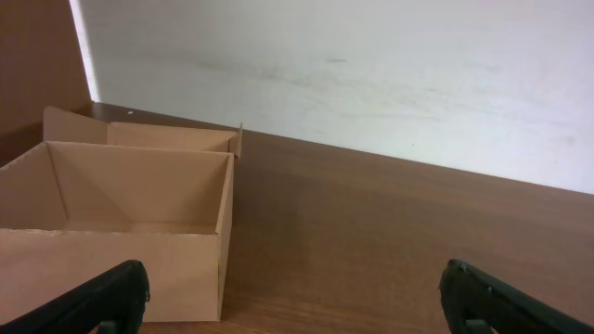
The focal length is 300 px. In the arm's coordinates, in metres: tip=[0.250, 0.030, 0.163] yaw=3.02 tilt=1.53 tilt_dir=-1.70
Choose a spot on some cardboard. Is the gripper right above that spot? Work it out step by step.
Cardboard: at (106, 204)
Where the gripper would land: below the picture
Offset right in the picture ≈ -0.200 m
Offset up in the picture ≈ 0.213 m
Picture right, in the arm's axes = (cos(yaw), sin(yaw)) = (cos(3.02), sin(3.02)) = (-0.993, 0.121)
Picture up, in the arm's axes = (-sin(yaw), cos(yaw)) = (-0.121, -0.993)
Move = offset right * picture right + offset up * picture up = -0.200 * (-0.993, 0.121) + 0.213 * (-0.121, -0.993) = (0.173, -0.236) m
Target = tip + move = (0.250, 0.030) + (0.173, -0.236) = (0.423, -0.206) m
Length of the move = sqrt(0.173^2 + (-0.236)^2) = 0.293 m
Lined up (within 0.02 m)? 0.293 >= 0.02, so no
